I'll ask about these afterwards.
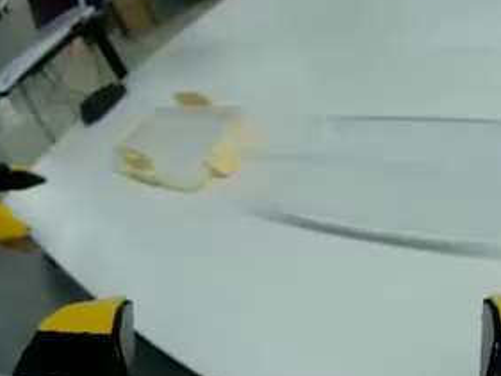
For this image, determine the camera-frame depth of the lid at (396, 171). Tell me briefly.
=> Roughly 9.5 in from the viewpoint.
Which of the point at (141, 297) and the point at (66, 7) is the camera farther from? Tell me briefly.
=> Farther: the point at (66, 7)
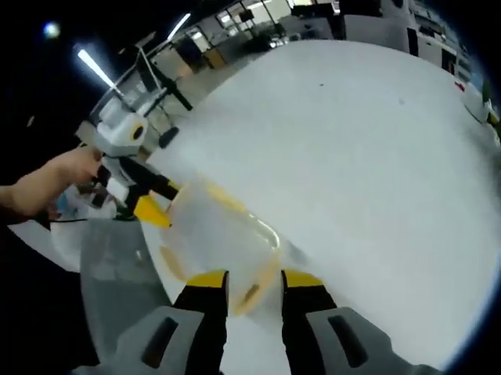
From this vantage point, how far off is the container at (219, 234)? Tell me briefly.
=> The container at (219, 234) sits about 10.2 in away.
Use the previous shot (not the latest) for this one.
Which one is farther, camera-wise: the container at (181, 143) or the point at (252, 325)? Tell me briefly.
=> Looks like the container at (181, 143).
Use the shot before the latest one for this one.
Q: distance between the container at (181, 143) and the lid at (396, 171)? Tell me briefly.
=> 9.3 in
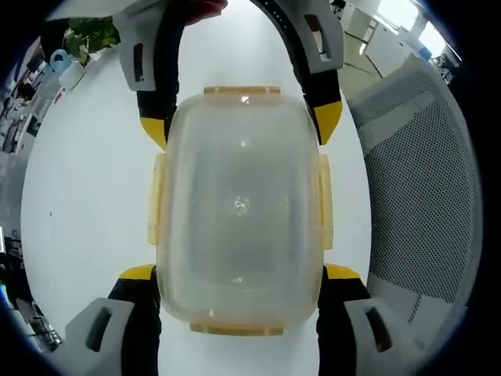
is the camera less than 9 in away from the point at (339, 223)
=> Yes.
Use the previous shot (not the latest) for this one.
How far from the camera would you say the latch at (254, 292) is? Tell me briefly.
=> Roughly 7.5 in.
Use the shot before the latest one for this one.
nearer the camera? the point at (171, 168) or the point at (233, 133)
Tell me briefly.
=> The point at (233, 133) is closest.
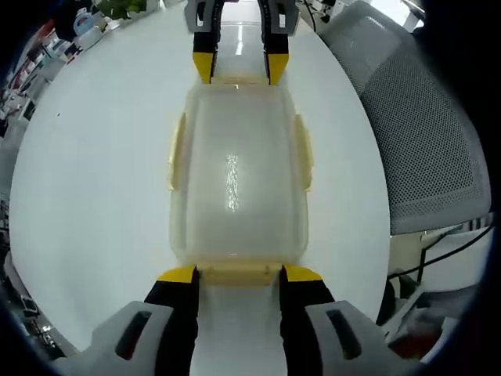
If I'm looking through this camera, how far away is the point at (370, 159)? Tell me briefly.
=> It's roughly 6.1 in from the lens.
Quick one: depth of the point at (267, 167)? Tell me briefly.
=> About 5.7 in.
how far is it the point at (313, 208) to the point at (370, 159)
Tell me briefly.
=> Best guess: 4.0 in.
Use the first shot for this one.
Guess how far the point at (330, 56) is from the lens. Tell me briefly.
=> Looks like 15.9 in.
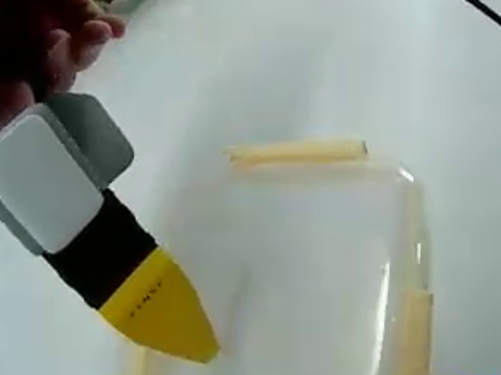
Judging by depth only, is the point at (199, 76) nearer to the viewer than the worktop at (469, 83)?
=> No.
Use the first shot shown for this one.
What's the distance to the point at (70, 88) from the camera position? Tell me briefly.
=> 39.6 in.
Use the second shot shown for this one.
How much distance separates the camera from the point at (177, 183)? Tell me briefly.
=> The depth is 15.2 in.
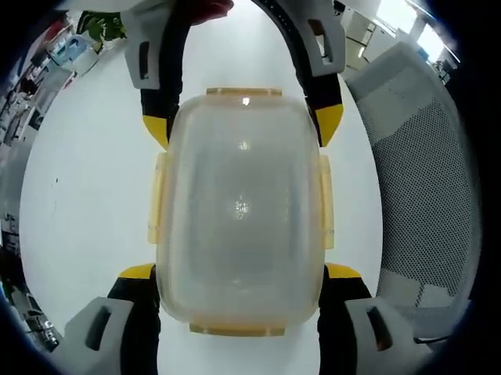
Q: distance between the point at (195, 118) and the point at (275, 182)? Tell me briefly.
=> Roughly 3.9 in.
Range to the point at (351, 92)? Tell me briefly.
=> The depth is 8.9 in.
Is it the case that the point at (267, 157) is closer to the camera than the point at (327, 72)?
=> No.
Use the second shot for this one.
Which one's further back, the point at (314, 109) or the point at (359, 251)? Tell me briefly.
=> I'd go with the point at (314, 109).
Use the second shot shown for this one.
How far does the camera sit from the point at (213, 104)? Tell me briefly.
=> I'd say 21.4 in.
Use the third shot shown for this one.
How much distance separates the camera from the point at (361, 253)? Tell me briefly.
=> About 6.1 in from the camera.
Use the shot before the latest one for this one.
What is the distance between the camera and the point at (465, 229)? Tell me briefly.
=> Around 6.9 in.
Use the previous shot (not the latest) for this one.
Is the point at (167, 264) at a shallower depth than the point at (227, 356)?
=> Yes.
